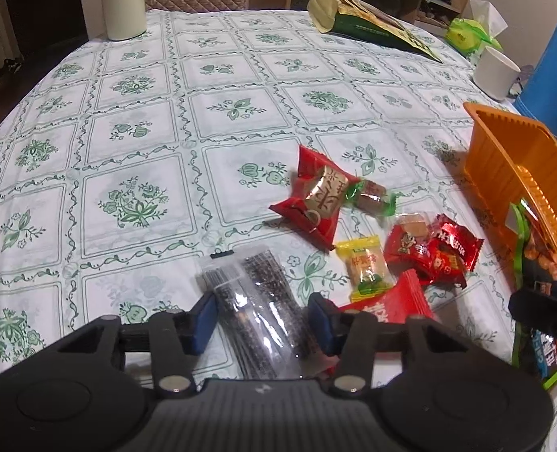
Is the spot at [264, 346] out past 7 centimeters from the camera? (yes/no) Yes
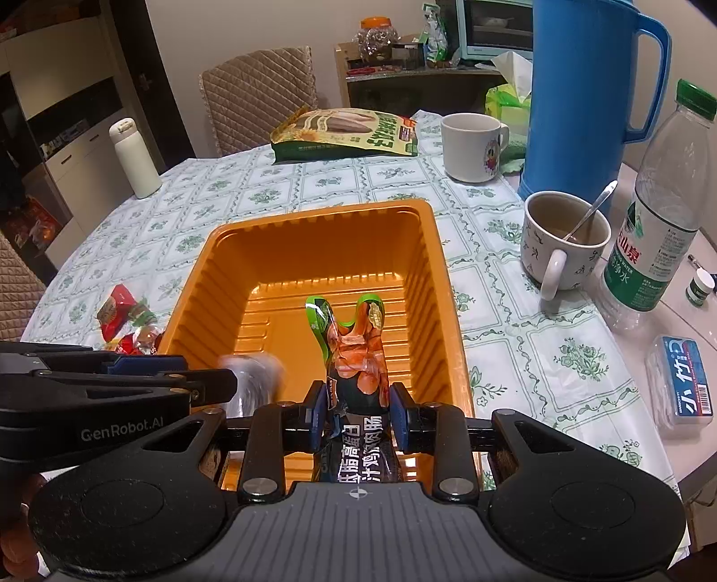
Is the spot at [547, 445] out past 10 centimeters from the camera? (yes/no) No
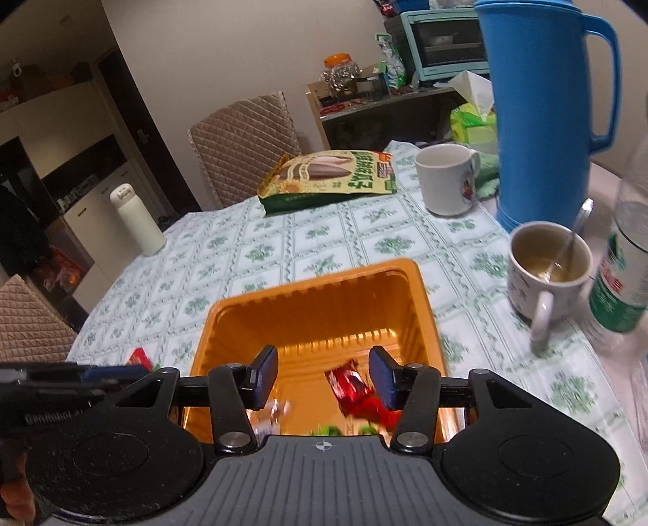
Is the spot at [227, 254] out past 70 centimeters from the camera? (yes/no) No
